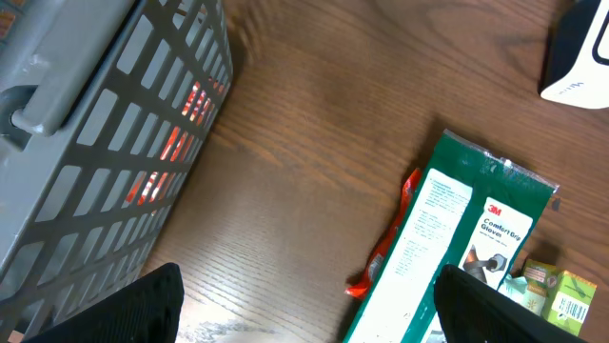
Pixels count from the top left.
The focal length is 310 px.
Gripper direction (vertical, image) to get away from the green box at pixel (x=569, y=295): up.
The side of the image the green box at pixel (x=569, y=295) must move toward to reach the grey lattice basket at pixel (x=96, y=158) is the left.
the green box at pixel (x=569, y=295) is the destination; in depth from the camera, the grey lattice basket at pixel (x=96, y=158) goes farther
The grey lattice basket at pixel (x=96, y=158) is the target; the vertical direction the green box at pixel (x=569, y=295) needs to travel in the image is up.
